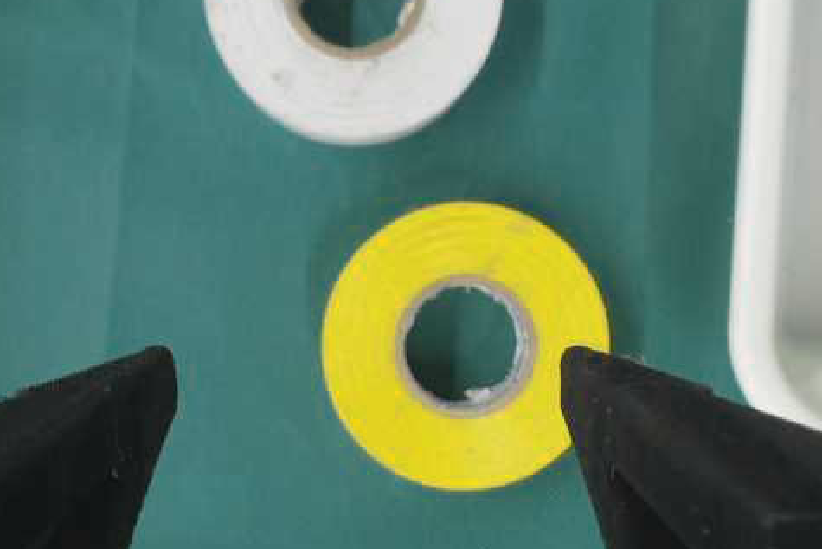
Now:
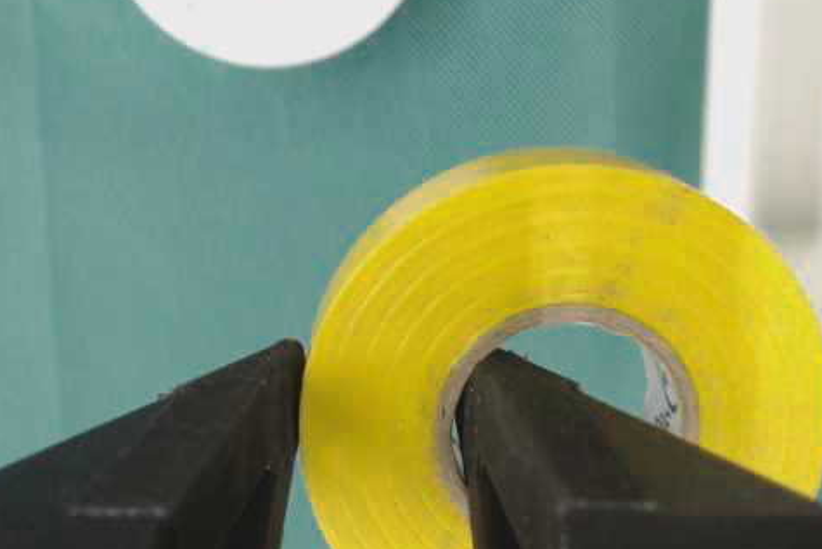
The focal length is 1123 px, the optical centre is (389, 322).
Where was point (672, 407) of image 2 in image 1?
moved
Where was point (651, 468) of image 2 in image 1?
on the gripper
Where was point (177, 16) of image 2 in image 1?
[262, 86]
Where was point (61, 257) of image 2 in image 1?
[121, 304]
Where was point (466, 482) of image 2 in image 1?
moved
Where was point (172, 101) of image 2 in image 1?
[244, 169]
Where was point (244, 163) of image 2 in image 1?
[303, 233]
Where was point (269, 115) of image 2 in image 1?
[330, 190]
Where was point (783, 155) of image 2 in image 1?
[799, 270]
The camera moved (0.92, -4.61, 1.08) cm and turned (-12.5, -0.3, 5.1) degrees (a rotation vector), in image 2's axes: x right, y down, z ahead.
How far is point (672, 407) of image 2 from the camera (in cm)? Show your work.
In image 1: it moved, so can't triangulate
Depth ≈ 13.8 cm
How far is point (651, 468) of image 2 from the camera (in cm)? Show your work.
In image 1: it moves with the camera, so can't triangulate
Depth ≈ 9.7 cm
